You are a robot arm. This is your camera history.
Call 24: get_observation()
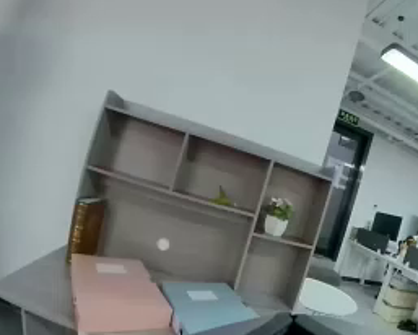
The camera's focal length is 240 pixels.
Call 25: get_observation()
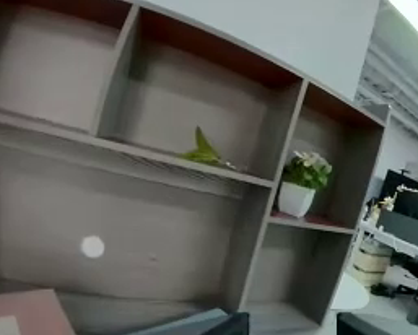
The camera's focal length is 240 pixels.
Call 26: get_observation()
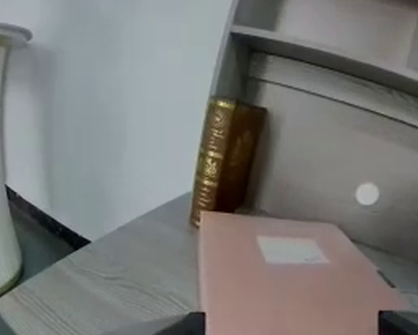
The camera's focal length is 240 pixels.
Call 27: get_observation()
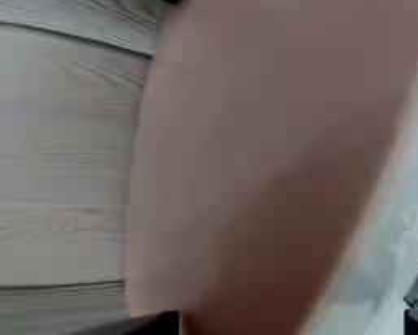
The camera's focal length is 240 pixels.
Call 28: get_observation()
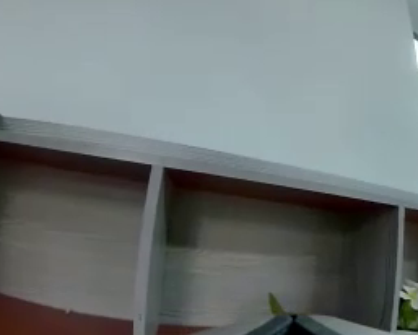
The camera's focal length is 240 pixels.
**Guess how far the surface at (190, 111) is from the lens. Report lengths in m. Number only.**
0.41

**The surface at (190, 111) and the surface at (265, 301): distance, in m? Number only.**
0.33

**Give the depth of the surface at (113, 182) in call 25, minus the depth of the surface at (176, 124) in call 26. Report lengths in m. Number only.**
-0.11

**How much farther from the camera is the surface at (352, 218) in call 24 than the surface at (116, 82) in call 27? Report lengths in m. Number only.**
3.11

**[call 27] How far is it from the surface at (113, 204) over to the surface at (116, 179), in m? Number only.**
0.03

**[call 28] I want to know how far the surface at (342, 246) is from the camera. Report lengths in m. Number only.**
0.37

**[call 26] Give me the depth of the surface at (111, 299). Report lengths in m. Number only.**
0.26

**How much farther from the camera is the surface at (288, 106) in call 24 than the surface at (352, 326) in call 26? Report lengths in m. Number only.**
0.82

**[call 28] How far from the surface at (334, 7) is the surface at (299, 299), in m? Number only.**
0.67

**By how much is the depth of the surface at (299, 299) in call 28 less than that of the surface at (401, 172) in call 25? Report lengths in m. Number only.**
3.35

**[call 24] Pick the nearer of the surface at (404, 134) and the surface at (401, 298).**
surface at (401, 298)

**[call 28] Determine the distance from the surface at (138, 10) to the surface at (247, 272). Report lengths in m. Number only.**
0.51

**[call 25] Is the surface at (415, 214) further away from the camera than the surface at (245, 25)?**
yes

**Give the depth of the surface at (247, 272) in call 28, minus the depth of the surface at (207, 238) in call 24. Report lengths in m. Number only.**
-0.62

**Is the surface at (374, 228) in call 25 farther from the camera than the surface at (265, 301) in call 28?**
yes

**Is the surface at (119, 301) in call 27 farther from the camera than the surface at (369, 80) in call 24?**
no

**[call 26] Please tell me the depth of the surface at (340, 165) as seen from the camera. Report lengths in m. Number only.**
0.45

